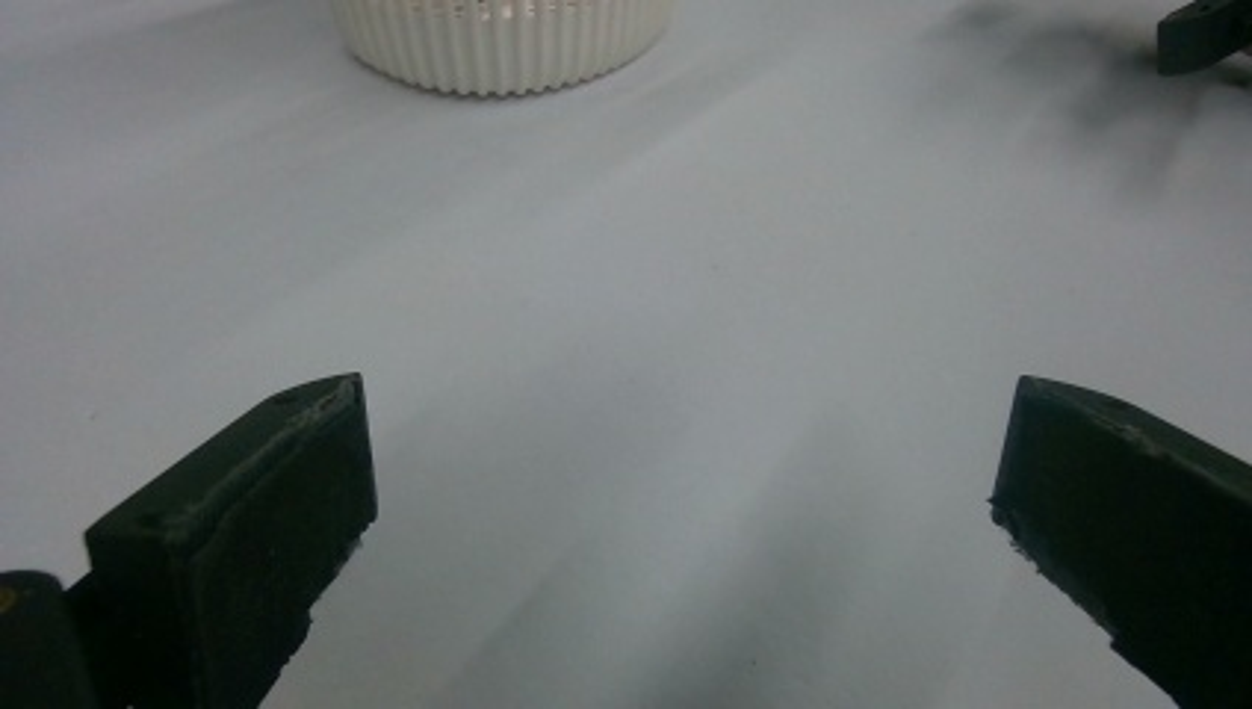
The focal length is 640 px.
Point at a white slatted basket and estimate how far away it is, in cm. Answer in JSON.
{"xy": [479, 48], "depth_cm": 22.6}
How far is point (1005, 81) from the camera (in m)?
0.292
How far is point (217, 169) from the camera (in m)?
0.210
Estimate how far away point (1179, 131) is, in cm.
27.5
